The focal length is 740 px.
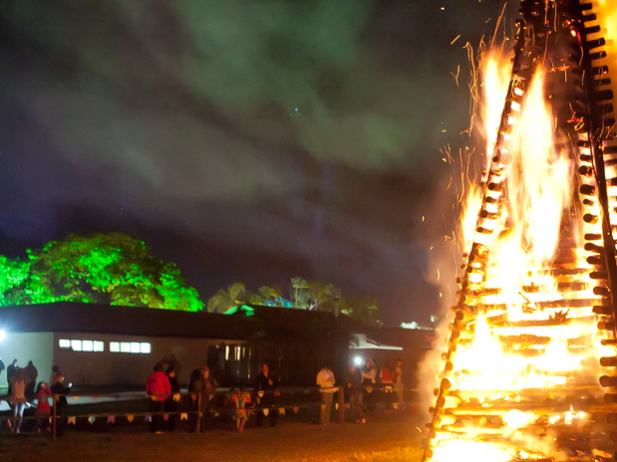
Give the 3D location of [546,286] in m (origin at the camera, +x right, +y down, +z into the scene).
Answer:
(3.67, 0.85, 11.32)

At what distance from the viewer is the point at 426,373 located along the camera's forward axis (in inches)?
1636

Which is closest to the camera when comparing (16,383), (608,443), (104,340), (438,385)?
(608,443)

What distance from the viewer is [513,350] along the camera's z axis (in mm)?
10921

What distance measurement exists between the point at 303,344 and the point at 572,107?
2531 centimetres

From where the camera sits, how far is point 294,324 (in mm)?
34866

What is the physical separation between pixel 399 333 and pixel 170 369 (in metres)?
40.1

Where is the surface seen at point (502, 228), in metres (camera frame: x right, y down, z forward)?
(3.05, -0.04, 11.55)

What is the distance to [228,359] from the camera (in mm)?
33121

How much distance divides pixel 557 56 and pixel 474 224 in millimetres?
2933

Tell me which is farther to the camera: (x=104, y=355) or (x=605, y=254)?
(x=104, y=355)

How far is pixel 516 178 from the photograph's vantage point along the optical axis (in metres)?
11.7

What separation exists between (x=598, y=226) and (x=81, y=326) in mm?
27998

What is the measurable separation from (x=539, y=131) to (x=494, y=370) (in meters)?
3.84

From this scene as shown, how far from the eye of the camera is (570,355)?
1092cm

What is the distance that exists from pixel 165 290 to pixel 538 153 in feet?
125

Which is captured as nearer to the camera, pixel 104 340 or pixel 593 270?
pixel 593 270

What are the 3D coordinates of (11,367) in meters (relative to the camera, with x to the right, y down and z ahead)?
(-8.39, 3.88, 21.11)

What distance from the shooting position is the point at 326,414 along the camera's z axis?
63.3ft

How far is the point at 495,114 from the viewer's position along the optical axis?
39.0 feet

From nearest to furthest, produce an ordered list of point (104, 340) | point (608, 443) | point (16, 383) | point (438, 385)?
point (608, 443), point (438, 385), point (16, 383), point (104, 340)

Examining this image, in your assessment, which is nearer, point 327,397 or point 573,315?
point 573,315

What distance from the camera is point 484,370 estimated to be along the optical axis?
36.9 feet
